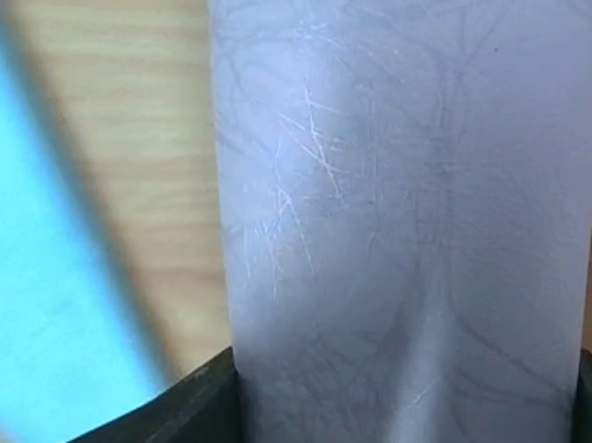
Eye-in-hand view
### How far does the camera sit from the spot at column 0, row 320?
Around 20.5 centimeters.

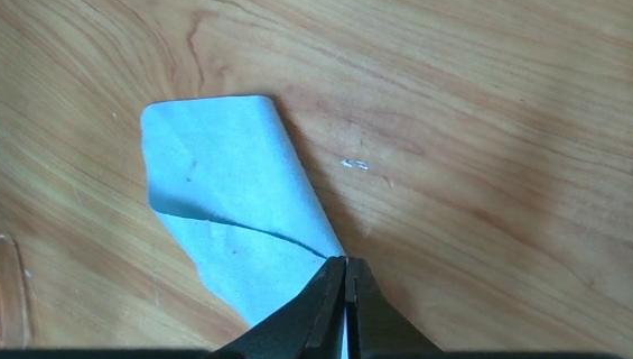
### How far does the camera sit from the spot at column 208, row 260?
Around 18.0 centimeters.

